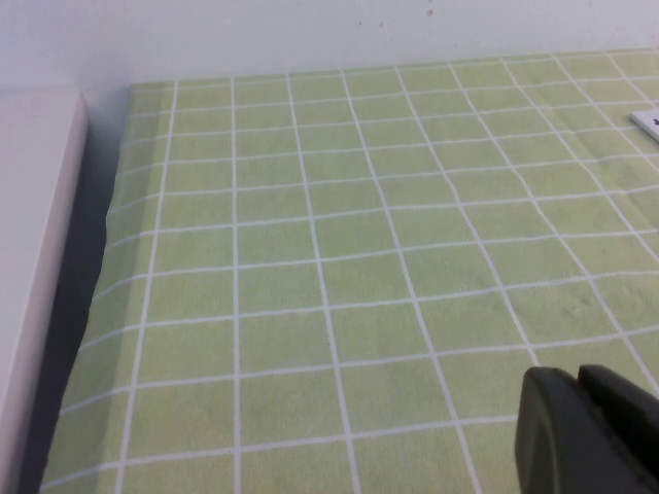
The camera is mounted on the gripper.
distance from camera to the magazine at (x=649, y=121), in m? Looks like 0.492 m.
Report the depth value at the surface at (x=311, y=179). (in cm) 43.9 cm.
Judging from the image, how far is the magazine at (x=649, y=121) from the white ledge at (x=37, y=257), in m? Around 0.456 m, point to point.
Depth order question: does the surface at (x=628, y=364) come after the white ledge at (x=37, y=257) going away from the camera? no
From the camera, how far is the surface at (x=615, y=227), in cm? Somewhere near 39.1 cm.
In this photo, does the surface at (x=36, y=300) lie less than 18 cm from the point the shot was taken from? no
